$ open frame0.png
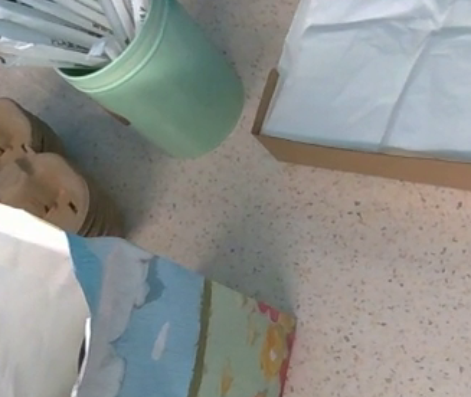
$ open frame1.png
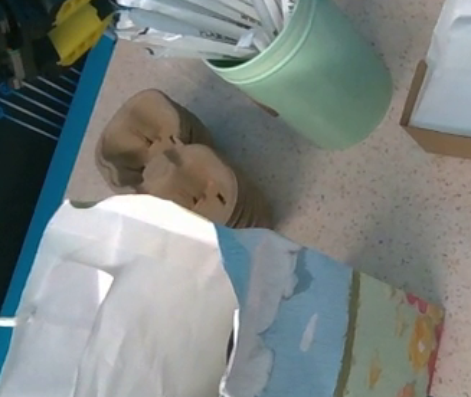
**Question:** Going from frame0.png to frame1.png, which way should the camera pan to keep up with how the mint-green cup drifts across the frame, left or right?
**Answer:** right

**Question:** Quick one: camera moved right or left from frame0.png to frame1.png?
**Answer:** left

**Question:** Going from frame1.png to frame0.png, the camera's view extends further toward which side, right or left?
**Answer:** right

